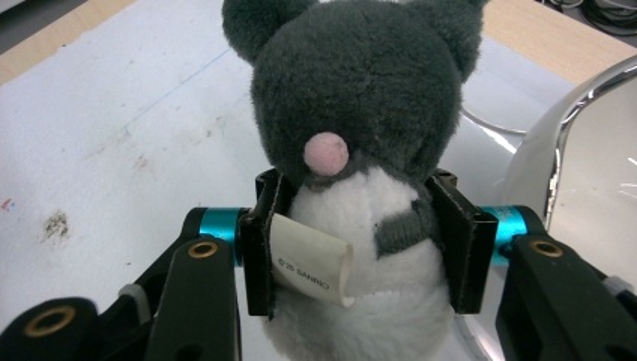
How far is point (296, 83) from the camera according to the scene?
6.9 centimetres

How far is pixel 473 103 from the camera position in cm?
22.6

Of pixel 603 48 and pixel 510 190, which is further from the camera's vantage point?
pixel 603 48

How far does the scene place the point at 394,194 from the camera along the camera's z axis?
0.242ft

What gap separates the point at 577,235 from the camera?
0.567 feet

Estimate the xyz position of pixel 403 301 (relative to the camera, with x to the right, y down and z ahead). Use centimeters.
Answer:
(2.0, 2.8, 7.6)

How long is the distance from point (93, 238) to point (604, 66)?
392 mm

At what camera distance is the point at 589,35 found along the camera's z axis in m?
0.257

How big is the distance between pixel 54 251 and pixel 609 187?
1.112 feet

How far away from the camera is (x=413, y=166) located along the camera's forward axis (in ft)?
0.249

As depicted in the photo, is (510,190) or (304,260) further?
(510,190)

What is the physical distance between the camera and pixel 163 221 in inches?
8.75

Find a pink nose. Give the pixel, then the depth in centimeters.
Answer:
[325,154], 6.8 centimeters

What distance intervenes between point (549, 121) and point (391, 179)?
0.095 meters

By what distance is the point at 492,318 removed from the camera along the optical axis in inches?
6.29

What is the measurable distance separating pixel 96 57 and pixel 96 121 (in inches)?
3.00

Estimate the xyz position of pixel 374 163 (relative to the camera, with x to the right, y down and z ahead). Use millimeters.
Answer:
(13, -4, 72)

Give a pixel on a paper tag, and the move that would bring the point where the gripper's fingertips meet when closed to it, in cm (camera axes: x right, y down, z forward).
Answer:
(310,269), offset (-1.1, 1.2, -4.4)

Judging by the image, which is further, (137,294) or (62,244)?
(62,244)
